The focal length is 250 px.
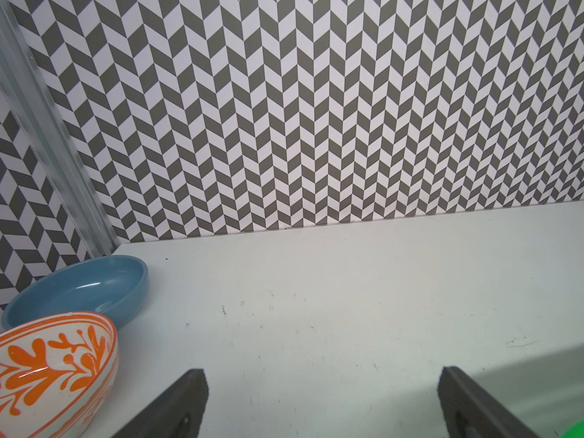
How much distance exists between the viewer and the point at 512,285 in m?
0.314

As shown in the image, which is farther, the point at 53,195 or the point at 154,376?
the point at 53,195

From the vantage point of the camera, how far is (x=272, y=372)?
24.0 cm

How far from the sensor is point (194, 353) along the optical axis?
0.874 ft

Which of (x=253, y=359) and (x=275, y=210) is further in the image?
(x=275, y=210)

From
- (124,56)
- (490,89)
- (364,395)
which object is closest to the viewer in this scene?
(364,395)

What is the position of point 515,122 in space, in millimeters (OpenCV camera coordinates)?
(429, -175, 452)

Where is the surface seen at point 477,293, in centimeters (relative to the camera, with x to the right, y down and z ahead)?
(24.8, 9.3, 30.7)

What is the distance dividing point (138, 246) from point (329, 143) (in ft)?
1.278

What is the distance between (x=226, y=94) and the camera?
0.400 meters

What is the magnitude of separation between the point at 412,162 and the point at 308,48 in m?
0.264

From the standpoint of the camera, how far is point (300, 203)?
48.5 cm

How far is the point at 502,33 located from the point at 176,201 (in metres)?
0.607

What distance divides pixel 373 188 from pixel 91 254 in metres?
0.515

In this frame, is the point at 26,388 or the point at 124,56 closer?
the point at 26,388

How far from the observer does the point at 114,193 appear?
44.4cm

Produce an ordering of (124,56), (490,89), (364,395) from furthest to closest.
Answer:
(490,89)
(124,56)
(364,395)

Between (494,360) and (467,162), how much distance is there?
0.375 meters

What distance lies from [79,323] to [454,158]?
1.999 feet

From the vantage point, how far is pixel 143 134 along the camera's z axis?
41.5 cm

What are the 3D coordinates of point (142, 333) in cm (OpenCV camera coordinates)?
(-17.4, 12.7, 29.4)

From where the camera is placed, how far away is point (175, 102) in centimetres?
40.0

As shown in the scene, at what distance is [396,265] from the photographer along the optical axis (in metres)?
0.367
